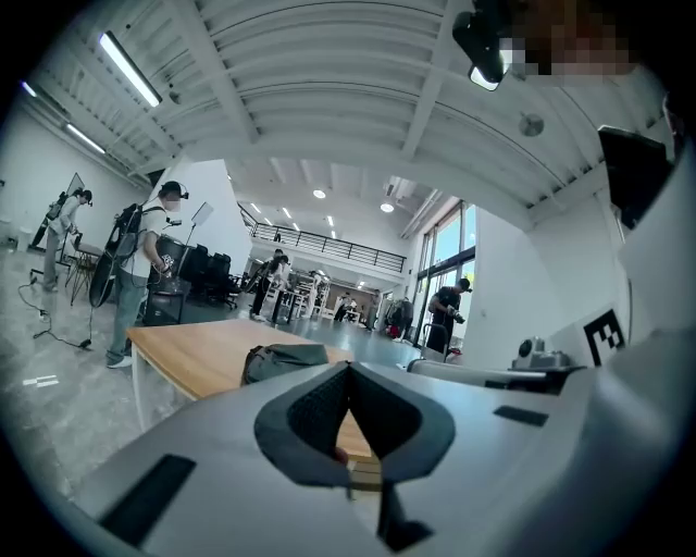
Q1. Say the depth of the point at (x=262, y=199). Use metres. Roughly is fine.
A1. 6.8

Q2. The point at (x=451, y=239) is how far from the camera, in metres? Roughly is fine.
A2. 4.4

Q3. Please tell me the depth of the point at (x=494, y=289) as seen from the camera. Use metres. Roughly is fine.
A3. 2.1

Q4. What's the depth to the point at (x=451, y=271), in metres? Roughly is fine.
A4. 4.1

